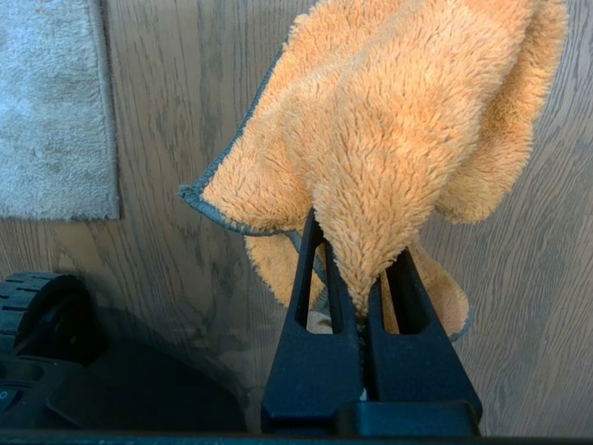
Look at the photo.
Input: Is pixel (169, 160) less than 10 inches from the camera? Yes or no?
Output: No
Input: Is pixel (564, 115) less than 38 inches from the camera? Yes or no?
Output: Yes
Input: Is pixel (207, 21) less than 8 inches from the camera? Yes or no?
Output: No
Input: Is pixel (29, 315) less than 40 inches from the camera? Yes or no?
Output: Yes
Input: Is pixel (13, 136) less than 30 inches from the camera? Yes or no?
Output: Yes
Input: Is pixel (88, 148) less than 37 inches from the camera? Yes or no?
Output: Yes
